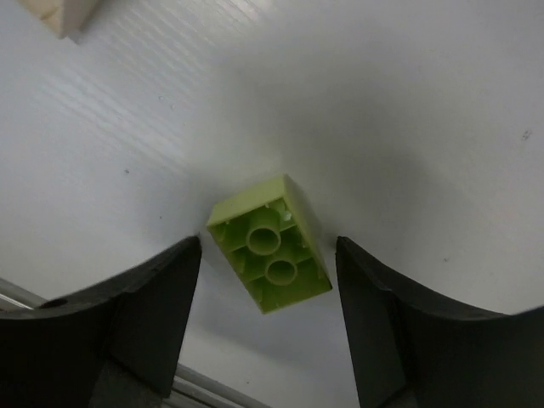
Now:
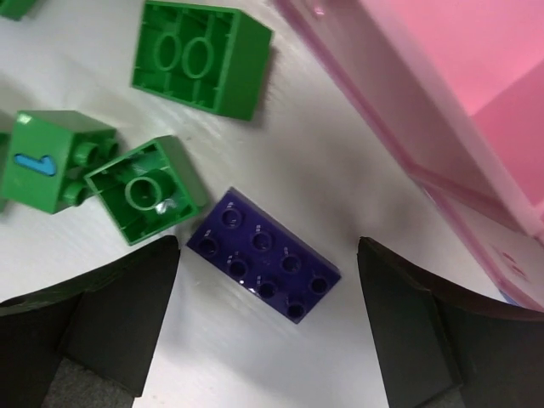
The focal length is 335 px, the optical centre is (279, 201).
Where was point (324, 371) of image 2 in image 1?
[406, 16]
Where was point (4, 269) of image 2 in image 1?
out of view
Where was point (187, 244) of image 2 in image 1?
moved
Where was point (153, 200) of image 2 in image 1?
moved
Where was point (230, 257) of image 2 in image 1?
moved
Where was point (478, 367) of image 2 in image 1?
on the gripper
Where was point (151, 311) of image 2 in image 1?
on the gripper
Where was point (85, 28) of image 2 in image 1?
out of view
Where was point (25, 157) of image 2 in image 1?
out of view
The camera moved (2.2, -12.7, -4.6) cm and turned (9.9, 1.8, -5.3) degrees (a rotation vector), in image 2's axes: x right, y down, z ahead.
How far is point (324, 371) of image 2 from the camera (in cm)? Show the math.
Match in image 1: (406, 16)
Lens distortion: small
Corrected for the turn = (406, 16) rotated by (-9.9, -1.8, 5.3) degrees = (398, 98)
Disparity in y = 98 − 371 = -273 px
Pixels from centre = 98 − 201 = -103 px
Depth = (focal length × move down − pixels from centre × move ahead) ÷ disparity = (335 × (-12.7) − (-103) × (-4.6)) ÷ (-273) = (-4254.5 − 473.8) ÷ (-273) = -4728.3 ÷ (-273) = 17.3 cm
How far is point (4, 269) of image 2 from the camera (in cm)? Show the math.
Match in image 1: out of view, so can't triangulate
Depth by eye ≈ 15.6 cm
